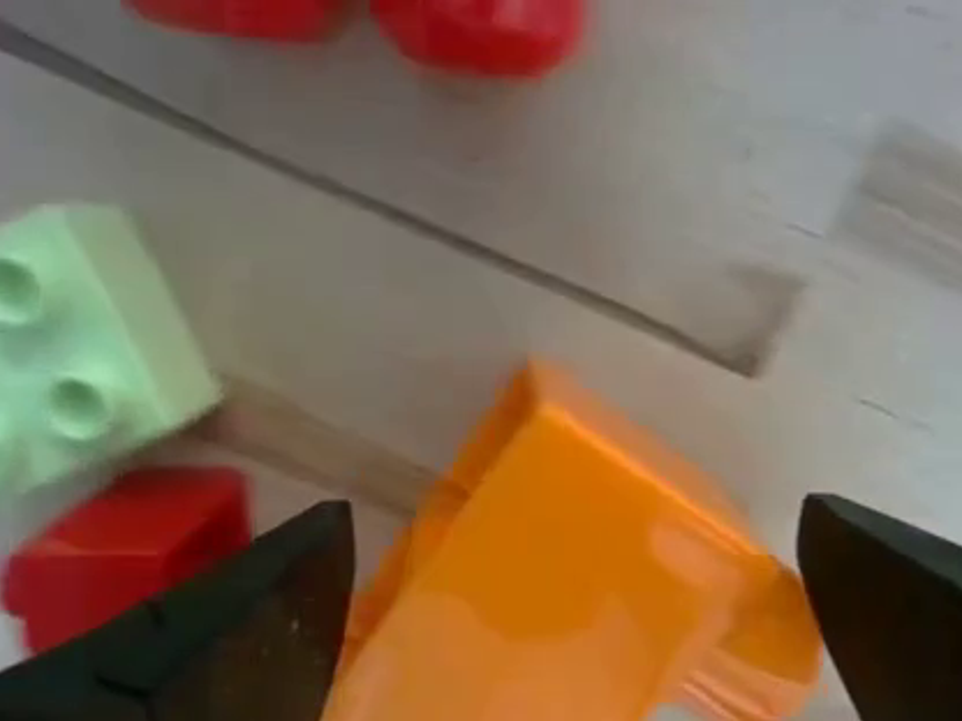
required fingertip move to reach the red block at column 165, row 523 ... Left: 59 mm, up: 7 mm, back: 7 mm.
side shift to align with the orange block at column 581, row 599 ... Left: 4 mm.
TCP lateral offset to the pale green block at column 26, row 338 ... Left: 74 mm.
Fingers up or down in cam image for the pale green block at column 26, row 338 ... Up.
